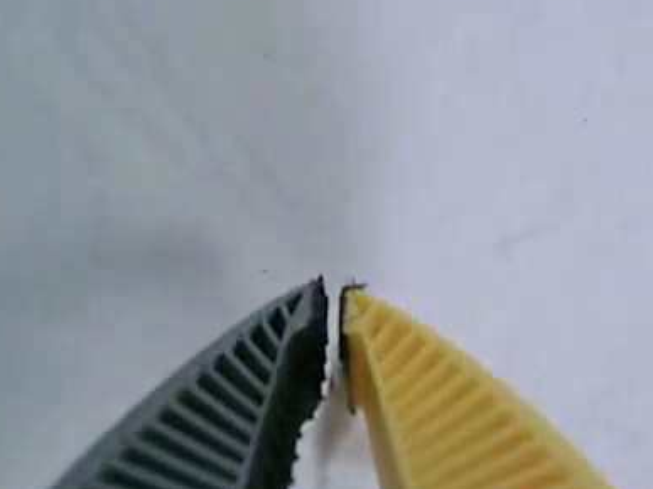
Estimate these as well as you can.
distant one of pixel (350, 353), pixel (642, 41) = pixel (642, 41)
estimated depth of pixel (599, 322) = 15.5 cm
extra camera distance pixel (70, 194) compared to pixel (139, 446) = 5.2 cm
